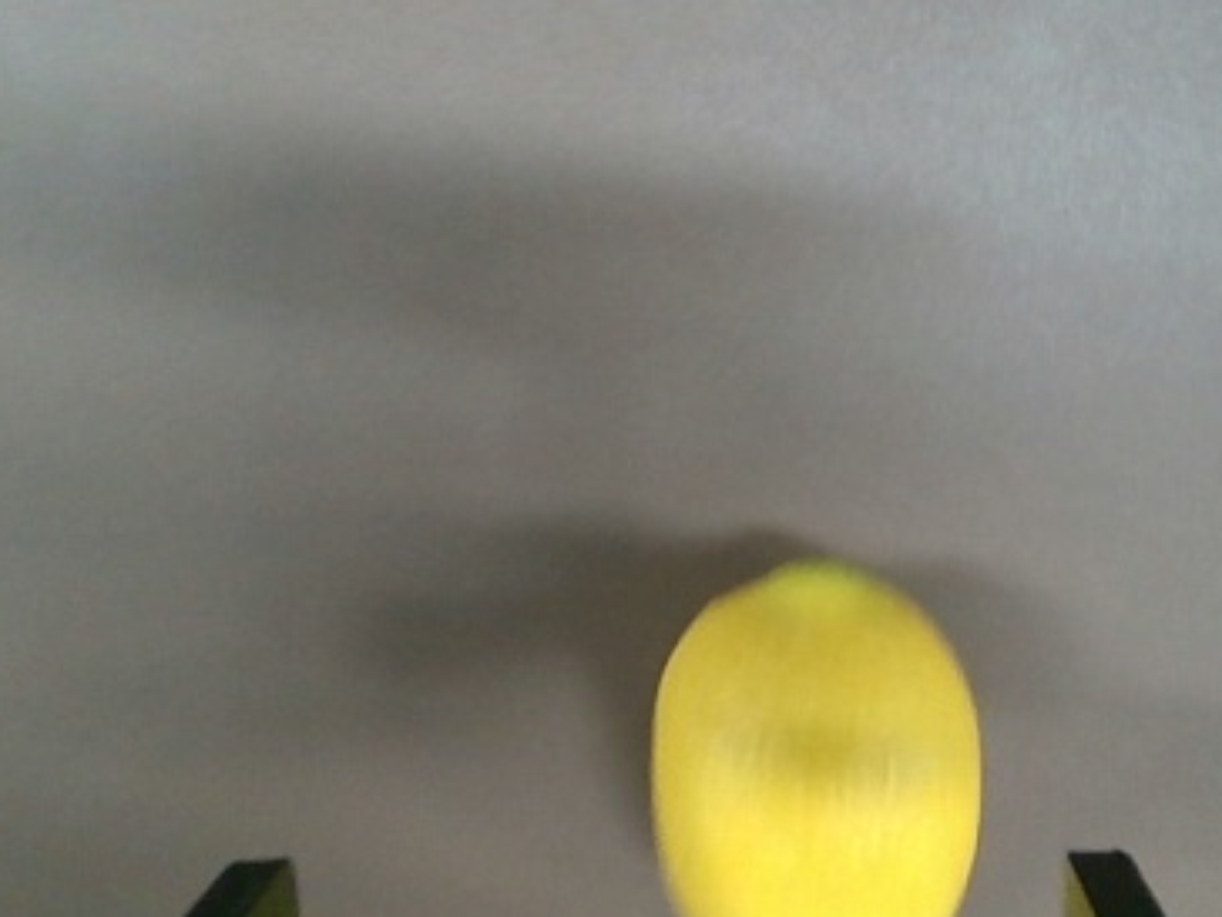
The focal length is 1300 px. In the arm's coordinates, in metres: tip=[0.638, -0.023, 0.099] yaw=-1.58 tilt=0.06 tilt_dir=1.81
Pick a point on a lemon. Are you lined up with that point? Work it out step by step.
Lemon: pixel (820, 780)
Going straight down, the gripper lands at: (712, 753)
Gap right in the image ≈ 0.017 m
Gap up in the image ≈ -0.003 m
Image right, in the arm's axes = (cos(yaw), sin(yaw)) = (cos(-1.58), sin(-1.58)) = (-0.009, -1.000)
Image up, in the arm's axes = (-sin(yaw), cos(yaw)) = (1.000, -0.009)
Move = gap right · image right + gap up · image up = 0.017 · (-0.009, -1.000) + (-0.003) · (1.000, -0.009) = (-0.003, -0.017) m
New position = tip + move = (0.638, -0.023) + (-0.003, -0.017) = (0.635, -0.040) m
Length of the move = √((-0.003)² + (-0.017)²) = 0.017 m
Lined up (within 0.02 m)? 0.017 < 0.02, so yes
